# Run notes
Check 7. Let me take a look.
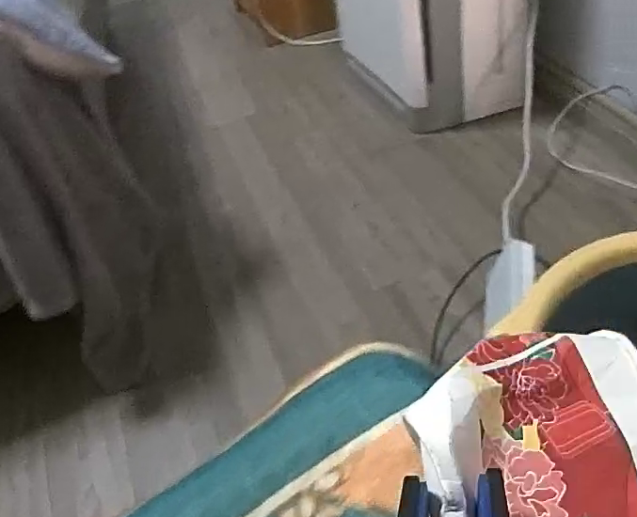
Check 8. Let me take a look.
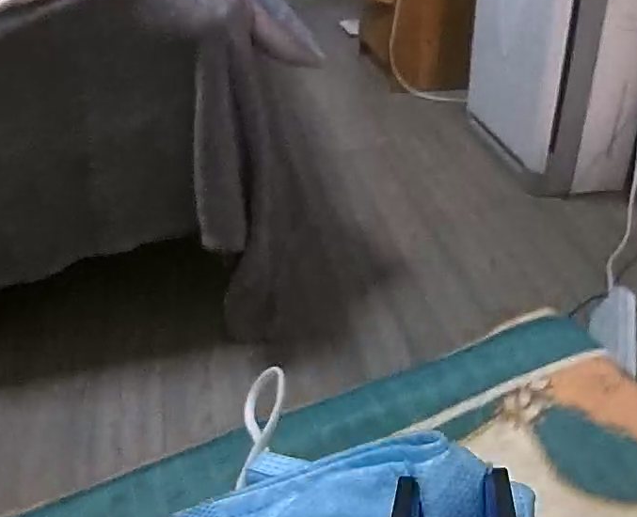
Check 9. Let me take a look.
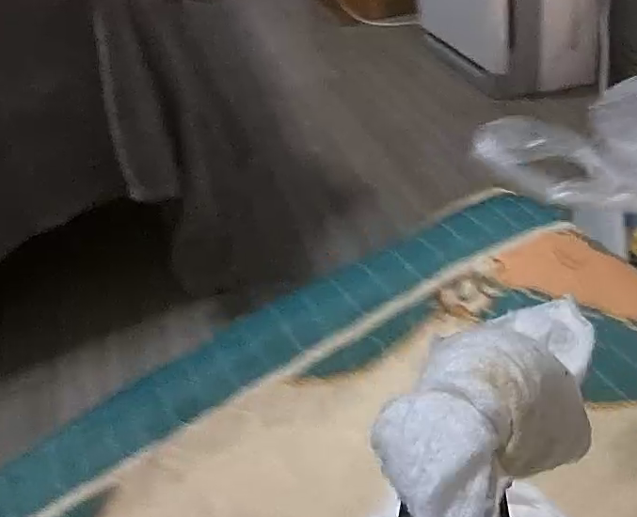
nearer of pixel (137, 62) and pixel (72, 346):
Pixel (137, 62).
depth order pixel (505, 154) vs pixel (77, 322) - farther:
Pixel (77, 322).
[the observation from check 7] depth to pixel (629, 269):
13.9 inches.
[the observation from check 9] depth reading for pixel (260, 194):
35.8 inches.
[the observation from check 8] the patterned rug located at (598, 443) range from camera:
13.2 inches.
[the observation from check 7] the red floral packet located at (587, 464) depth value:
5.0 inches.
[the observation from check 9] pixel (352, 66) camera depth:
50.1 inches.
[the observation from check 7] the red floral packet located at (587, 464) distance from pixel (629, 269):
10.7 inches.
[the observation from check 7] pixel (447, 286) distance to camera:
28.4 inches.
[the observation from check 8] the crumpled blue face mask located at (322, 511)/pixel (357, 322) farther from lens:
Pixel (357, 322).
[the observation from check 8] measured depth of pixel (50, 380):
30.3 inches.
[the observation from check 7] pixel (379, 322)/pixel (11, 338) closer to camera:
Pixel (379, 322).
